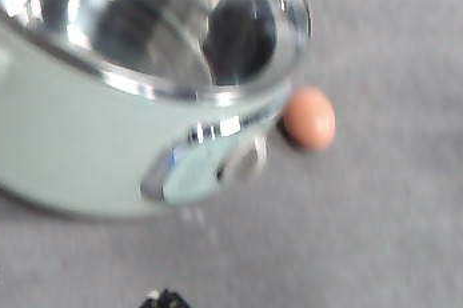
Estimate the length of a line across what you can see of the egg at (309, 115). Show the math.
True span ≈ 5.9 cm
Edge pixels: (309, 87), (309, 150)
Span in the image = 150 - 87 = 63 px
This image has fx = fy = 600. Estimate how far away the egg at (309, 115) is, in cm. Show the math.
Depth = focal length * true span / span in the image = 600 * 5.9 / 63 = 56.2 cm
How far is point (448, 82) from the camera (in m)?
0.725
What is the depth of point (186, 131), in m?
0.324
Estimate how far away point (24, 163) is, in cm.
34.4
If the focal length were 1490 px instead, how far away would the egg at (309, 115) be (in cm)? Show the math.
Depth = focal length * true span / span in the image = 1490 * 5.9 / 63 = 139.5 cm
